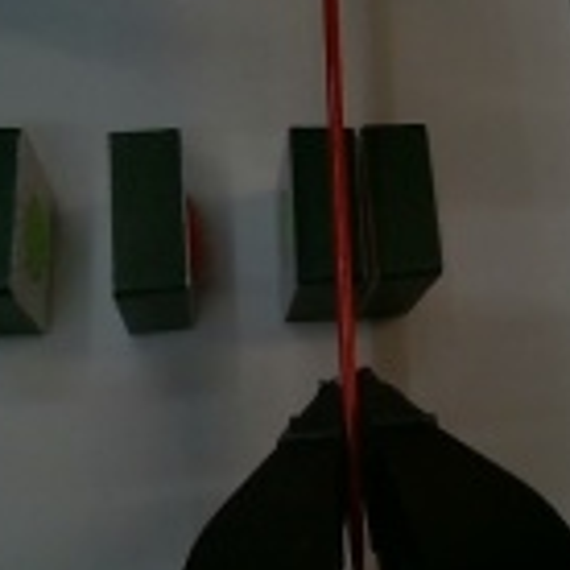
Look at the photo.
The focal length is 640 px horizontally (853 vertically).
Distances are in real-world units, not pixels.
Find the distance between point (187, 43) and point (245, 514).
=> 14.4 cm.
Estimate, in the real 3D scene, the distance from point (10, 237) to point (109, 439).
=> 5.0 cm.
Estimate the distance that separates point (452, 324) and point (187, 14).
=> 11.1 cm.
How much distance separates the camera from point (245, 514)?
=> 9.0 cm.
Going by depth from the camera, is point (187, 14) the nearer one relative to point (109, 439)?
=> Nope.
